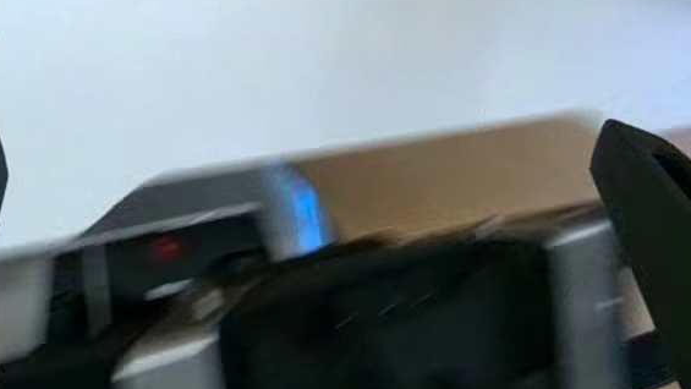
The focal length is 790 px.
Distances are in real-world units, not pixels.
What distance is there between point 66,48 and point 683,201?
34.2cm

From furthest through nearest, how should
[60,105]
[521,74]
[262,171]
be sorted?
1. [521,74]
2. [262,171]
3. [60,105]

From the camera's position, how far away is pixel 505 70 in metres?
0.542

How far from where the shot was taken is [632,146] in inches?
4.63

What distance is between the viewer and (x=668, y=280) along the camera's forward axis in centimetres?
10.8

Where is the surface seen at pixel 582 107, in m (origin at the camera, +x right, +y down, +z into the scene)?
(0.166, -0.063, 0.583)

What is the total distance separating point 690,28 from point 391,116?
0.287 meters

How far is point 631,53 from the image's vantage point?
23.86 inches

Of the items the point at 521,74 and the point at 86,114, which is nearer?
the point at 86,114

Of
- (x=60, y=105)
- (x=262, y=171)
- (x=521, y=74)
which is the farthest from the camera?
(x=521, y=74)

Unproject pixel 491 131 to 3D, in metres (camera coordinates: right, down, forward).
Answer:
(0.095, -0.043, 0.545)

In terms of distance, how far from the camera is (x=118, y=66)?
0.399 metres

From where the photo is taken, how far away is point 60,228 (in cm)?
38.9

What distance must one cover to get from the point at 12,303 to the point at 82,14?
0.156 meters

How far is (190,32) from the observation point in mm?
419

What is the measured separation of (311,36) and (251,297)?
15.6cm

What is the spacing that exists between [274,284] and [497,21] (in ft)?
0.751

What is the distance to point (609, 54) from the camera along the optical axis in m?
0.594

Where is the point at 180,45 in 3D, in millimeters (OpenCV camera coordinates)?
(-90, -80, 417)

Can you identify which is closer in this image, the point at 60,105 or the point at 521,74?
the point at 60,105

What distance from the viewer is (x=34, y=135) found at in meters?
0.379

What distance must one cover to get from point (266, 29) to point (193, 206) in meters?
0.107

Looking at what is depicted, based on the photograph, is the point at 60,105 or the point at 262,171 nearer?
the point at 60,105
